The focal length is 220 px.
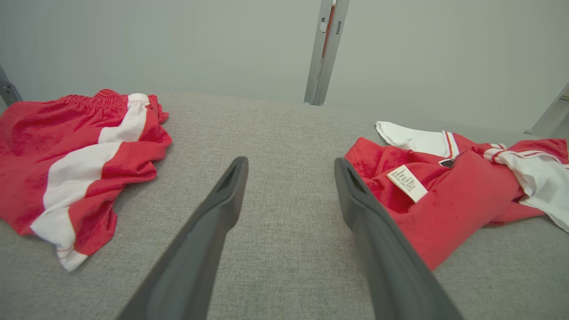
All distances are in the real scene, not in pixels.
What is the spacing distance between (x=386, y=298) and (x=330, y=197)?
17.4 cm

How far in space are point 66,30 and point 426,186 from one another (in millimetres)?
931

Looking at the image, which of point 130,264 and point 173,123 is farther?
point 173,123

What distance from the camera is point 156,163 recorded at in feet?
0.785

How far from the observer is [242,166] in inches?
3.81

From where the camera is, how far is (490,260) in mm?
191

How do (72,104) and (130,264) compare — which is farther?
(72,104)

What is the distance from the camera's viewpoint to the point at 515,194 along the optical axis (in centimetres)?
22.1

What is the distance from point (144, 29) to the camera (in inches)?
23.79

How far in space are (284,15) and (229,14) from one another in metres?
0.152

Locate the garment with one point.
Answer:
(458, 200)

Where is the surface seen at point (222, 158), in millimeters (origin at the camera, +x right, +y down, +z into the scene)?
(-73, 7, 256)

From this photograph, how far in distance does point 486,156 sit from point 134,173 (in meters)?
0.402

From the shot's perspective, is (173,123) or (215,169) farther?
(173,123)

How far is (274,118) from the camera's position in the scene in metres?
0.355

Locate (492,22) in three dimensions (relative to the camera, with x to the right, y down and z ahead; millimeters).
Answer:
(643, -404, 632)

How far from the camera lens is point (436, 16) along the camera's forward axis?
62.0cm

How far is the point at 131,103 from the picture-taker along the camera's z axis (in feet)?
0.841
